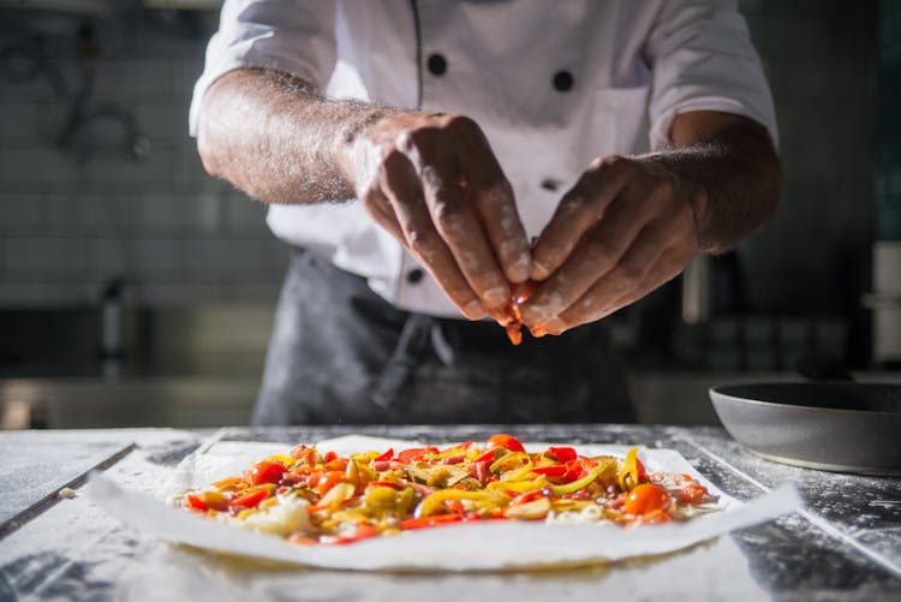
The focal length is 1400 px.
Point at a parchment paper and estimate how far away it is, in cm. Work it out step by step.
Pixel: (439, 537)
Edges: (88, 494), (799, 508)
Size in pixels = √((799 − 88)² + (508 − 494)²) = 711 px
Real size ≈ 42.3 cm
Distance from the camera = focal length × real size ÷ size in pixels = 1400 × 42.3 ÷ 711 = 83.3 cm
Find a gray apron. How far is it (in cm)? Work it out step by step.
Pixel: (423, 364)
Edges: (272, 343), (625, 389)
Size in pixels = √((625 − 272)² + (389 − 343)²) = 356 px
Real size ≈ 35.4 cm
Distance from the camera = focal length × real size ÷ size in pixels = 1400 × 35.4 ÷ 356 = 139.2 cm
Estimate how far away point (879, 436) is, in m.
1.003
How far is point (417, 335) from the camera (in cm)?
137.0
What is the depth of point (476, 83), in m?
1.361
